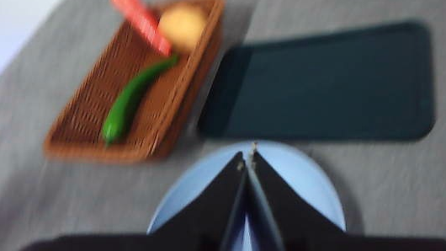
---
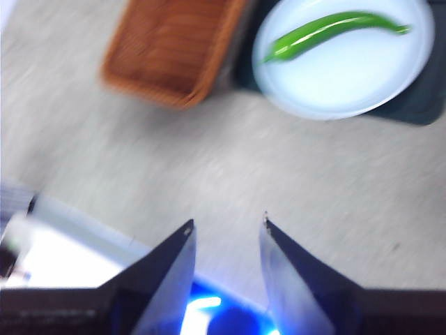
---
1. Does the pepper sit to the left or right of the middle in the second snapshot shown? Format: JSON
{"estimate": "right"}
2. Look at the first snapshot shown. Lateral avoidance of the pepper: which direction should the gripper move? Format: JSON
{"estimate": "right"}
